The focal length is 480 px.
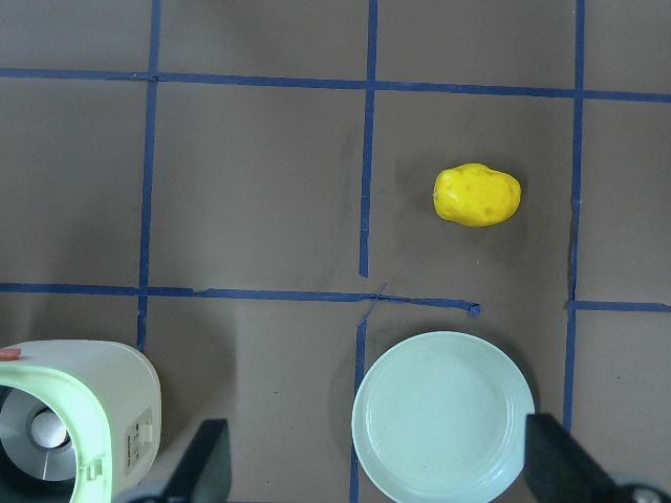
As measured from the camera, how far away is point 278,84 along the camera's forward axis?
538mm

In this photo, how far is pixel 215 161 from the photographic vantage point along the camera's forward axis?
538 millimetres

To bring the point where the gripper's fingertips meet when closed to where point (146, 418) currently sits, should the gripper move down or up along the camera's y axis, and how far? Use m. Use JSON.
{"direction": "down", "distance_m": 0.105}

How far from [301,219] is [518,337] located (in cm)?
27.8

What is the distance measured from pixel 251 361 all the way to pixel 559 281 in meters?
0.36

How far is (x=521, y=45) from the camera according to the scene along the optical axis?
1.779 ft

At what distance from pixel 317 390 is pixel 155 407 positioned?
0.558 feet

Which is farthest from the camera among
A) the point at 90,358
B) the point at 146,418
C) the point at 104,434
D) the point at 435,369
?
the point at 435,369

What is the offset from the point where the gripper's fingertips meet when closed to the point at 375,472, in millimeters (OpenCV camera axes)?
(26, 183, 366)

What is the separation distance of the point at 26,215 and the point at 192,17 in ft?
0.94

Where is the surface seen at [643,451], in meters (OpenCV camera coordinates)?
(0.344, 0.232, 0.549)

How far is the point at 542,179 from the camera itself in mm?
544

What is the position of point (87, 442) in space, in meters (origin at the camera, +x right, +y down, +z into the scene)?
(-0.202, 0.155, 0.384)

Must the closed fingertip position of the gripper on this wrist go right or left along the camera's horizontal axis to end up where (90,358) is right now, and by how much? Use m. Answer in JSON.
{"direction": "left", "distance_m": 0.237}

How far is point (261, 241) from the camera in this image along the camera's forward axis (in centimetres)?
54.0

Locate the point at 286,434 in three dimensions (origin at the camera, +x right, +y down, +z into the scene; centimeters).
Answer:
(-6.2, 20.9, 54.3)

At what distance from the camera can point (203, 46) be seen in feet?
1.76

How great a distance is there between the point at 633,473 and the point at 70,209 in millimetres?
702

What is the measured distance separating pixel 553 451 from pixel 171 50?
54.8 cm

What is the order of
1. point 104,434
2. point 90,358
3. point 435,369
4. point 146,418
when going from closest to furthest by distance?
point 104,434, point 90,358, point 146,418, point 435,369

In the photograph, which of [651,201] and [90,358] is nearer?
[90,358]

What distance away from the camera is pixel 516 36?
0.54 metres

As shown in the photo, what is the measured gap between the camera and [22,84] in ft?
1.75

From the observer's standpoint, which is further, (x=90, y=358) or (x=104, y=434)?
(x=90, y=358)

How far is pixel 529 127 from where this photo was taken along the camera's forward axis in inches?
21.39

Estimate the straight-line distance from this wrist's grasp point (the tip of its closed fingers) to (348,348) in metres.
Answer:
0.39
